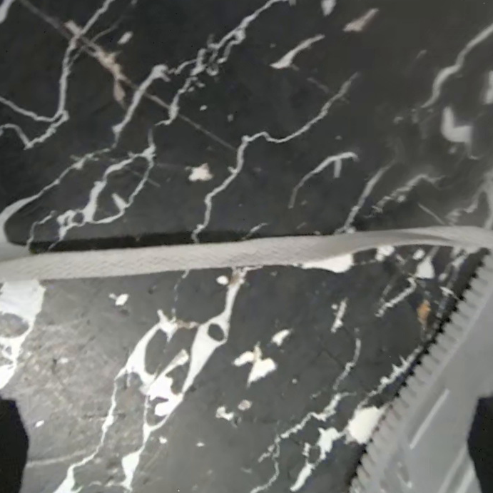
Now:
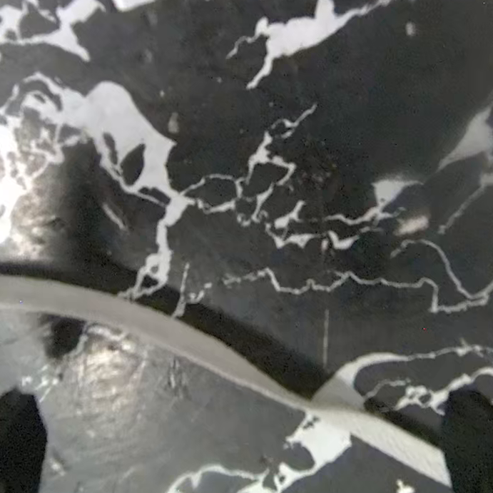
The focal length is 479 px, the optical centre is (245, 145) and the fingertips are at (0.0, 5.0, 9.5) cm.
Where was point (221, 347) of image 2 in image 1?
out of view
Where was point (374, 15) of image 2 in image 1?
out of view
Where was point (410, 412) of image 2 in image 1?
[74, 235]
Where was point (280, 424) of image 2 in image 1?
out of view
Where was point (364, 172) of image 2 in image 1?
out of view
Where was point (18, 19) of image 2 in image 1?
out of view
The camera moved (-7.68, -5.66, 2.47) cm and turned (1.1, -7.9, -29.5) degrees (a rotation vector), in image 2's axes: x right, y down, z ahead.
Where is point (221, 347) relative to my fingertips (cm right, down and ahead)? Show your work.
Match in image 1: out of view, so can't triangulate
Estimated depth ≈ 10.9 cm
Right of the camera ≈ -0.5 cm
Down from the camera ≈ 4.3 cm
From the fingertips = (right, down, depth) − fingertips = (-0.5, 4.3, 10.9) − (0.0, 5.0, 9.5) = (-0.5, -0.7, 1.4) cm
Between the fingers? no
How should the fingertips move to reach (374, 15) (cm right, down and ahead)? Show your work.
Match in image 1: out of view, so can't triangulate
Estimated depth ≈ 9.1 cm
Right of the camera ≈ 2.5 cm
Down from the camera ≈ -2.3 cm
From the fingertips = (right, down, depth) − fingertips = (2.5, -2.3, 9.1) − (0.0, 5.0, 9.5) = (2.5, -7.3, -0.4) cm
Between the fingers? no
